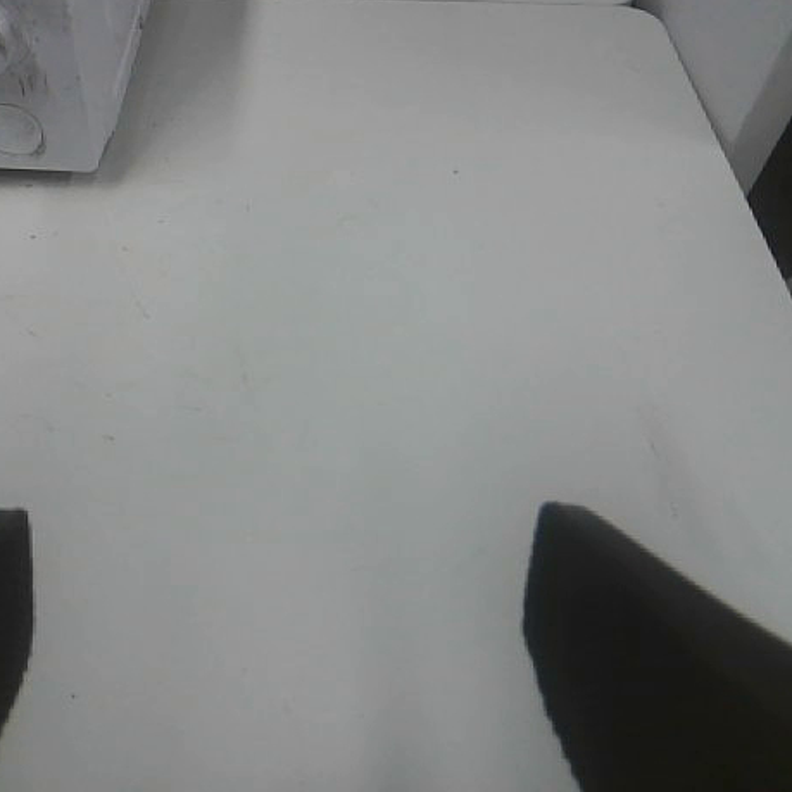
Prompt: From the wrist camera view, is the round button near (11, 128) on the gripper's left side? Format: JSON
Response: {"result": true}

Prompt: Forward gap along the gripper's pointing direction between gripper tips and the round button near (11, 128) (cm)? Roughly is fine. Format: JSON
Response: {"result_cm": 41}

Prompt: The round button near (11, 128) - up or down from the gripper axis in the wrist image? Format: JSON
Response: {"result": "up"}

